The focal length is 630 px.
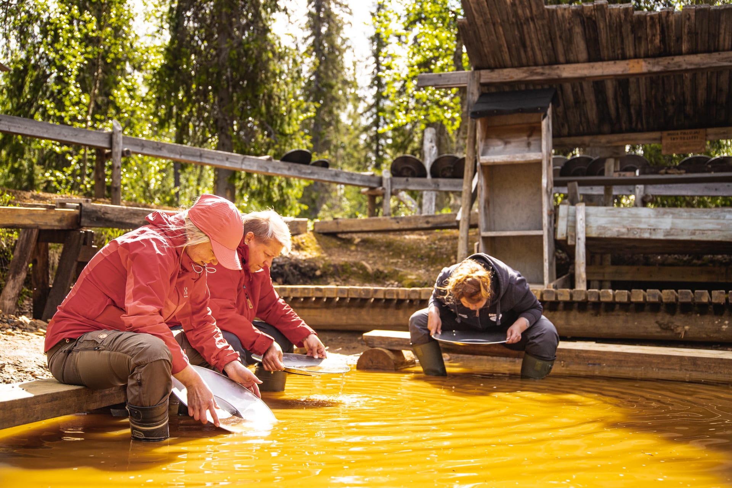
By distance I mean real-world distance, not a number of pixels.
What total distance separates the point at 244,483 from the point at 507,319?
3.33 metres

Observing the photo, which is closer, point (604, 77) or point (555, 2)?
point (604, 77)

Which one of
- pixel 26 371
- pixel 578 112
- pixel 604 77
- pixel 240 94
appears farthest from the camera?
pixel 240 94

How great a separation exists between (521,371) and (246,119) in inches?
499

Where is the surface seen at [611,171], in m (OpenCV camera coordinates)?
(4.36, -1.29, 11.29)

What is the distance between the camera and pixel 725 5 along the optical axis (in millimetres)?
7680

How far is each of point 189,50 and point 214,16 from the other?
43.2 inches

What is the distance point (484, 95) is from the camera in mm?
9102

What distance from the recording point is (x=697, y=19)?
310 inches

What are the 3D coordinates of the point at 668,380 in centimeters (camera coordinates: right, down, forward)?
(246, 111, 516)

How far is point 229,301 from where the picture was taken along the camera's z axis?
14.1 ft

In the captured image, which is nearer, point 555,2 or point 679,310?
point 679,310

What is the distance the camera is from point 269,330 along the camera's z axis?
4.72 meters

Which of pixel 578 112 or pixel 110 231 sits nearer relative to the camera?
pixel 110 231

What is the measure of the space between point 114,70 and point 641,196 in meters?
14.6

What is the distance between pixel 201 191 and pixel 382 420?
17389mm

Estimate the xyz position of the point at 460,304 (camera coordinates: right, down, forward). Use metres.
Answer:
(0.77, 0.49, 5.14)

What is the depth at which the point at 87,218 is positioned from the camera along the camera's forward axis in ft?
20.6

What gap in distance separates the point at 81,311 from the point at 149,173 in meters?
18.9

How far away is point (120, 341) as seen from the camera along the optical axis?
2.93 m

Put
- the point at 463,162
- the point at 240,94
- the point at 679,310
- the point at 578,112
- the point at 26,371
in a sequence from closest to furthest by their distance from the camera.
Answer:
1. the point at 26,371
2. the point at 679,310
3. the point at 578,112
4. the point at 463,162
5. the point at 240,94

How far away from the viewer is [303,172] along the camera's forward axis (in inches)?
471

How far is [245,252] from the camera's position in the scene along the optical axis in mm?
4426
